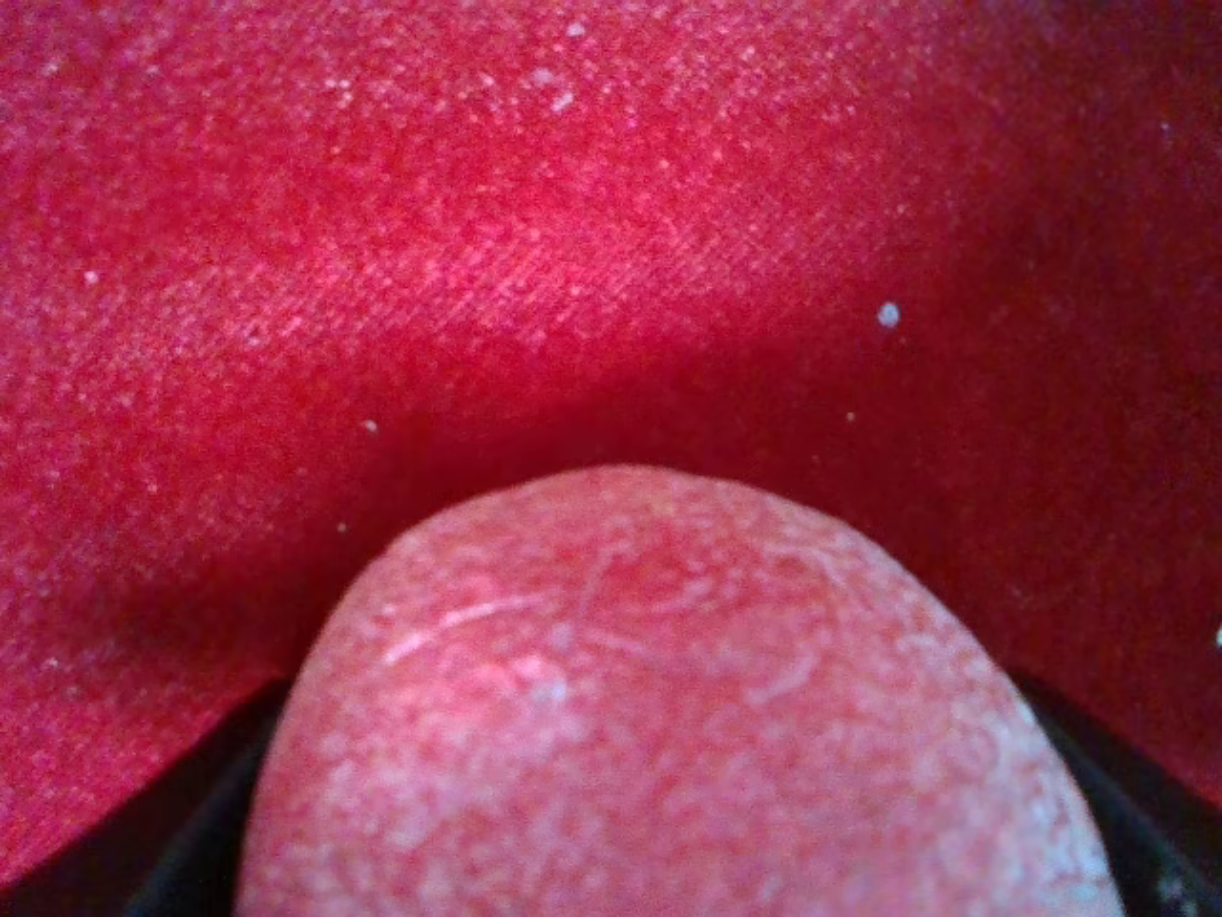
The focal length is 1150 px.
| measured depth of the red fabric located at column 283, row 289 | 4 inches |
